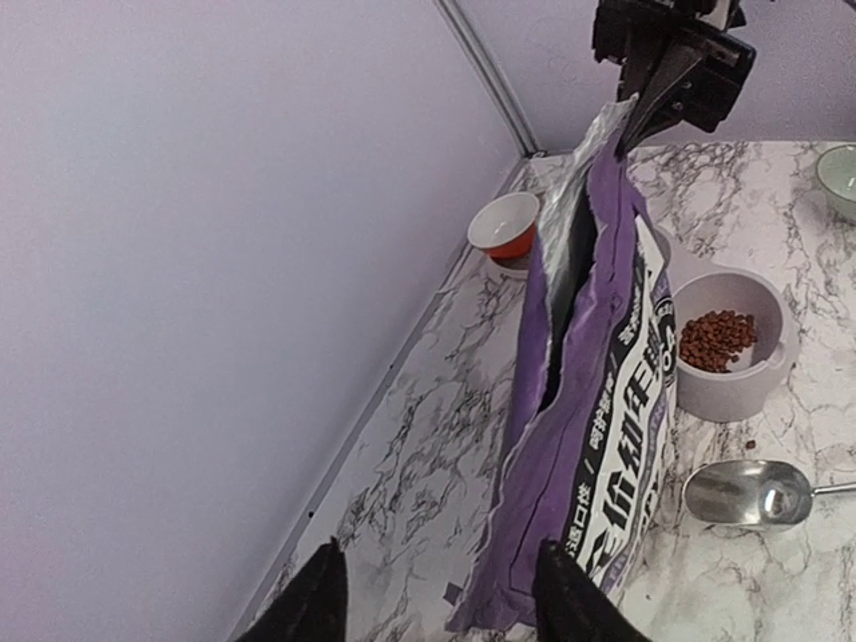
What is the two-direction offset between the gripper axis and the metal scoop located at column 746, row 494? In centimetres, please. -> The gripper should go 24.1cm right and 14.6cm down.
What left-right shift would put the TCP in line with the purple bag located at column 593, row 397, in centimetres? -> Estimate: 6.1cm right.
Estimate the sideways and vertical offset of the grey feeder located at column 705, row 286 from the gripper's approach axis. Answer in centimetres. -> Shift 28.1cm right and 4.5cm down.
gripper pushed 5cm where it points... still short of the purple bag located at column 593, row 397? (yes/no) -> yes
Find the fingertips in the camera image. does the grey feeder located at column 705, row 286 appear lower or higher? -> In the camera image, the grey feeder located at column 705, row 286 appears higher than the fingertips.
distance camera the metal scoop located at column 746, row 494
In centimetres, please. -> That's 28.0cm.
